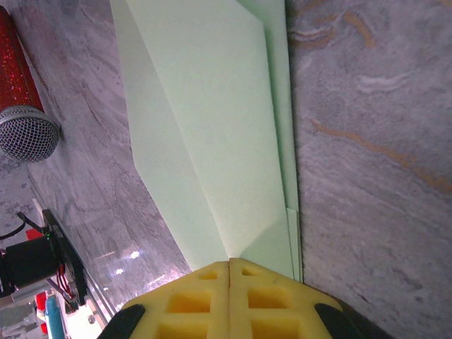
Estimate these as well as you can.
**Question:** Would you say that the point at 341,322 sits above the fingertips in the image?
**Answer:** No.

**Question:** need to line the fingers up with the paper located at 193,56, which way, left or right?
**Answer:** Left.

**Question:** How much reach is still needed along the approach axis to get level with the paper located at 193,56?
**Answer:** Approx. 2.6 centimeters.

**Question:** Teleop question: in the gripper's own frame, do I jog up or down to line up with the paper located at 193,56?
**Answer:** Up.

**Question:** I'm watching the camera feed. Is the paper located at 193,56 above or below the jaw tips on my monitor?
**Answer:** Above.

